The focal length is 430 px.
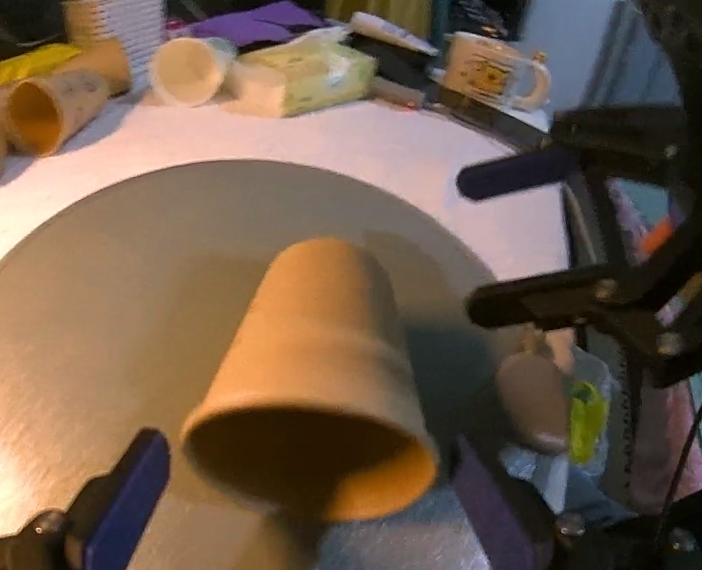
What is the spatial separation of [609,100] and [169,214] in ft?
7.437

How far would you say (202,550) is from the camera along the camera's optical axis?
0.117 m

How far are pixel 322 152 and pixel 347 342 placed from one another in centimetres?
24.4

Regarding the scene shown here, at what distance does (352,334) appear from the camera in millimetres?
122

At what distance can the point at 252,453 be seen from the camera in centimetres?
13.8

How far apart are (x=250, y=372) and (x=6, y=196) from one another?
0.927 ft

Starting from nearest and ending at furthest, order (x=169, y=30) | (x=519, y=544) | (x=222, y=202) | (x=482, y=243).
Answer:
(x=519, y=544) < (x=222, y=202) < (x=482, y=243) < (x=169, y=30)

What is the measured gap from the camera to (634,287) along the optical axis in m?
0.114

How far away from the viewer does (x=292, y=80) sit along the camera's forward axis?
0.340 metres

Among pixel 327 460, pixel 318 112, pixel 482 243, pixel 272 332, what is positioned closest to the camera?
pixel 272 332

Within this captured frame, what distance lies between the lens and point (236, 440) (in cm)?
13.6

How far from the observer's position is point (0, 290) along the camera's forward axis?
0.176 m

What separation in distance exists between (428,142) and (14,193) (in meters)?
0.353

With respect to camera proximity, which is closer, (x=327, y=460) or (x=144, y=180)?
(x=327, y=460)

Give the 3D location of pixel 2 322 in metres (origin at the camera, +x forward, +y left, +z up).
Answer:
(0.162, 0.176, -0.014)

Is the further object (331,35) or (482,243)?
(331,35)

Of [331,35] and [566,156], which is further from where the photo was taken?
[331,35]

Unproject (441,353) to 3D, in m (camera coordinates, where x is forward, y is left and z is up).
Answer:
(0.200, -0.044, -0.032)

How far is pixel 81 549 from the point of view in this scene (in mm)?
56

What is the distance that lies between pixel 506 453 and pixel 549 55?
2.162 m

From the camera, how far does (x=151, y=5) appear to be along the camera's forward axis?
0.388m

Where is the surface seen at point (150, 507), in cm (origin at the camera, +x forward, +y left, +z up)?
(8.6, 4.9, -5.5)

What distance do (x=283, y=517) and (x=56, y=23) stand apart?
622mm
